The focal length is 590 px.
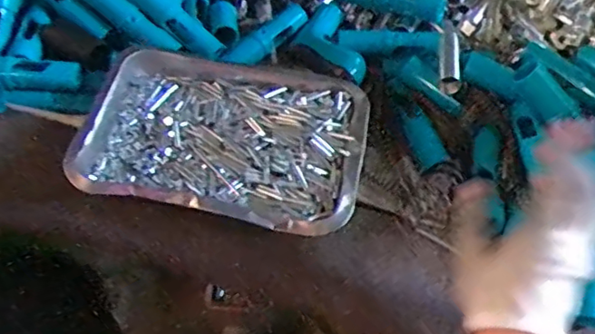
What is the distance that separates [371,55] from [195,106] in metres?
0.197

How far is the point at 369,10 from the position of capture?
0.706m

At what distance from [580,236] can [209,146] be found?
32.6 centimetres

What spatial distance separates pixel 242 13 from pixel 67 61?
21.6 cm

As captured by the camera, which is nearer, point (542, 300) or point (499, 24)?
point (542, 300)

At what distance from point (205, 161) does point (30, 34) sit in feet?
0.795

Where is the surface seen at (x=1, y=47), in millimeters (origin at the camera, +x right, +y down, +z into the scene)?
(-310, -125, 614)

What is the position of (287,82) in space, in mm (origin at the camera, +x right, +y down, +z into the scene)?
(-10, -88, 605)

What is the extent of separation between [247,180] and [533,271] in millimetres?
261

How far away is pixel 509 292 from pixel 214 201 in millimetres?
253

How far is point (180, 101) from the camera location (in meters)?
0.590

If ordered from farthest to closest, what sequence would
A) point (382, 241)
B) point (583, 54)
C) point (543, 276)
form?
point (583, 54) → point (382, 241) → point (543, 276)

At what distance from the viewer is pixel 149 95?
1.944 ft

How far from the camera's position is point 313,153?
1.795 feet

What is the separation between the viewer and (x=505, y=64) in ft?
2.052

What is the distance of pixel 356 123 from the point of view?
56.0 cm

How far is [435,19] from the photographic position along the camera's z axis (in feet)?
2.210

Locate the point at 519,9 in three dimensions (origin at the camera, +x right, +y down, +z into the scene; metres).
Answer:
(0.260, -0.184, 0.686)

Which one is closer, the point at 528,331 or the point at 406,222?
the point at 528,331

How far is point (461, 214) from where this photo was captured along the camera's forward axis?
407 mm

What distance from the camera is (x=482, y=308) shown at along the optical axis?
38.9cm

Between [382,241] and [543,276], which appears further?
[382,241]

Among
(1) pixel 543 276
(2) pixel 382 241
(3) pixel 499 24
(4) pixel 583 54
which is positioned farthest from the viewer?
(3) pixel 499 24
